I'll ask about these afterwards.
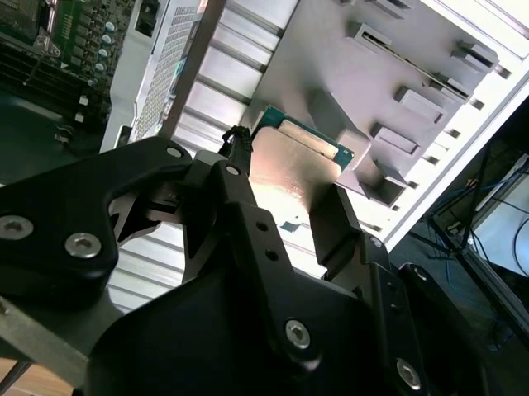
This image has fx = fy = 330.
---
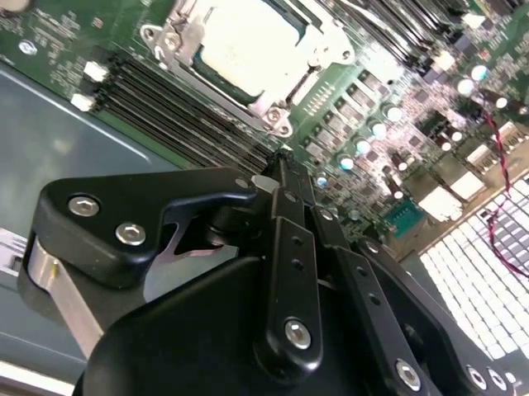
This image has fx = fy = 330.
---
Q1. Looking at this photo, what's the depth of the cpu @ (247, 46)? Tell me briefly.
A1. The depth is 17.5 cm.

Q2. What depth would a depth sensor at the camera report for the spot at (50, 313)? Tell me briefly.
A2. I'd estimate 8.3 cm.

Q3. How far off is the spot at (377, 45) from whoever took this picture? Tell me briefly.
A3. About 18.2 cm.

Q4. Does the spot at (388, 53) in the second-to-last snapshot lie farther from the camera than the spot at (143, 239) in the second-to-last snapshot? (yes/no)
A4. No

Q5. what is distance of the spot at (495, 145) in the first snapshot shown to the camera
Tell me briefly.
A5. Looks like 128.6 cm.

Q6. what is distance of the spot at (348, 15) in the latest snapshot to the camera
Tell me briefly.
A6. I'd say 17.3 cm.

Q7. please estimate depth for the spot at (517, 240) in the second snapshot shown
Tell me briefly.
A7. Depth: 16.9 cm.

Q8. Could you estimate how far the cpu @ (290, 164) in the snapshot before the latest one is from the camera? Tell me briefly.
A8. 15.3 cm from the camera.

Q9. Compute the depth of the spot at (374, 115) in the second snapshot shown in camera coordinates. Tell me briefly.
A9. 20.3 cm from the camera.

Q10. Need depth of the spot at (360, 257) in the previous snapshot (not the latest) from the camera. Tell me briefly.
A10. Its depth is about 11.3 cm.

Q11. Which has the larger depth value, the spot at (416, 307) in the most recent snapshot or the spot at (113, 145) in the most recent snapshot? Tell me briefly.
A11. The spot at (113, 145) in the most recent snapshot, it's more distant.

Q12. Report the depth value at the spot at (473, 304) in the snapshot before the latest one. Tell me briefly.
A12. About 176.9 cm from the camera.

